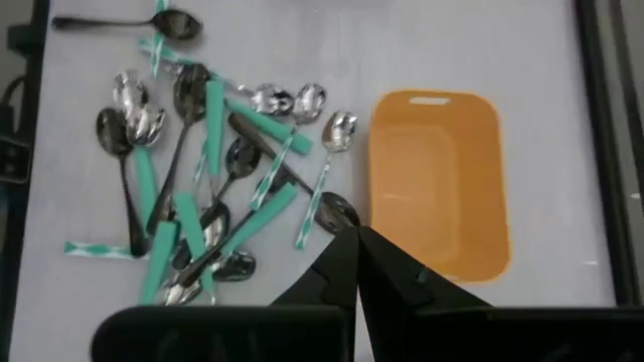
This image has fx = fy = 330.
TCP to the wide green handle seen at x=269, y=126 along tool axis: 29 centimeters
TCP to the dark spoon seen at x=179, y=26 along tool axis: 34 centimeters
TCP to the teal-and-white patterned handle seen at x=307, y=225 along tool axis: 25 centimeters
sideways and up-down gripper shift to the dark spoon seen at x=179, y=26: Left: 18 centimeters, then up: 10 centimeters
the teal-and-white patterned handle seen at x=307, y=225 left-right relation to gripper: Left
the wide green handle seen at x=269, y=126 offset from gripper (L/R): Left: 8 centimeters
